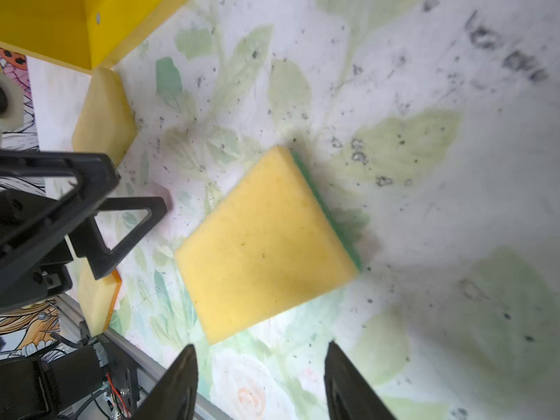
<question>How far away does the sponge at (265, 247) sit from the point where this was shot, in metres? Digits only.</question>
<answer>0.122</answer>
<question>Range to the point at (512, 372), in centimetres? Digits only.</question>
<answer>9.2</answer>
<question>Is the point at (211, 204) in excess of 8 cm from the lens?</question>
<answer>Yep.</answer>
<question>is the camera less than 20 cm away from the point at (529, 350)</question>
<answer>Yep.</answer>
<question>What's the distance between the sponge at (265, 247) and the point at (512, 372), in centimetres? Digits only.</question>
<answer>10.5</answer>
